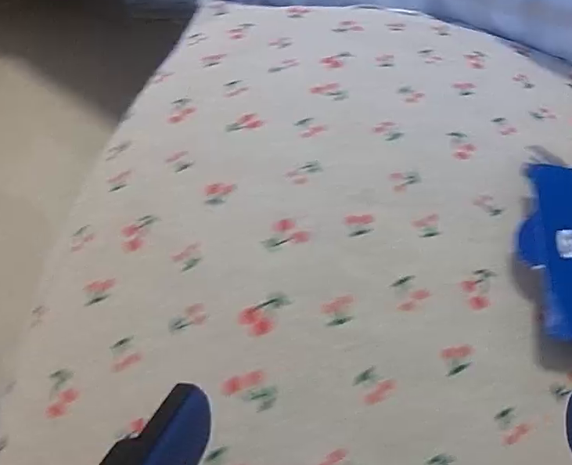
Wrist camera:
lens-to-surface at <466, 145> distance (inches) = 8.9
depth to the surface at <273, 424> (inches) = 6.1
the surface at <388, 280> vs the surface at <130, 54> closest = surface at <388, 280>
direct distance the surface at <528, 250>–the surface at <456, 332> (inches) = 1.7
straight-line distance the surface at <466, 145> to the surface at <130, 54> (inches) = 29.1
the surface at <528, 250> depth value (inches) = 6.8
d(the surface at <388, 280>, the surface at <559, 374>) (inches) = 3.1
